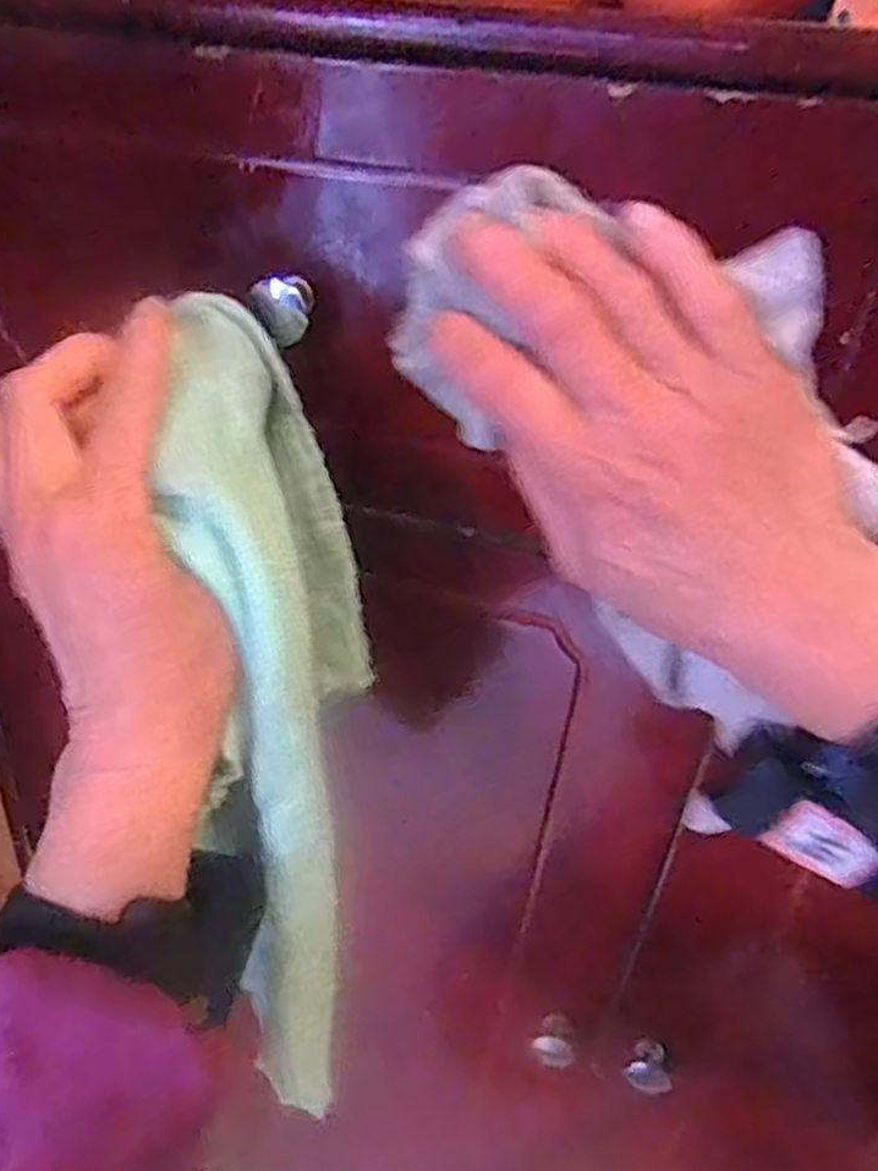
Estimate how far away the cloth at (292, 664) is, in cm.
29.5
